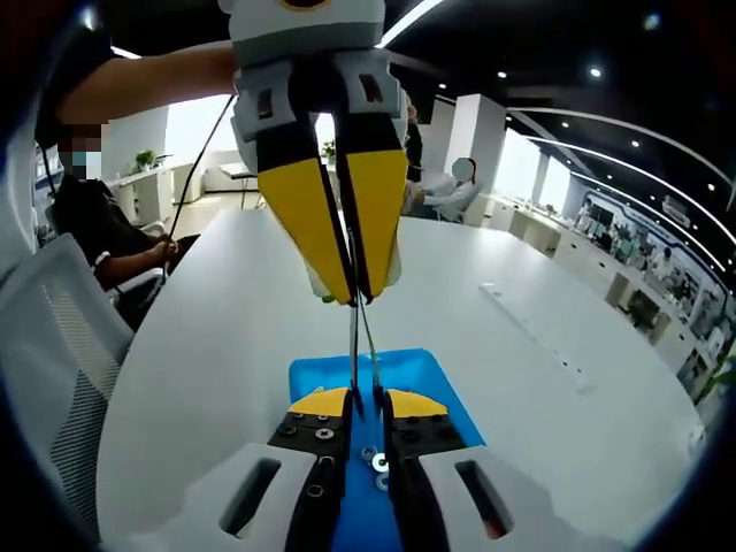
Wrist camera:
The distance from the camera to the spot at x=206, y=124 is 2.855 m.
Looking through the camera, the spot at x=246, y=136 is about 0.073 m away.
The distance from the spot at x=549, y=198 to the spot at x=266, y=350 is 6.099 m.
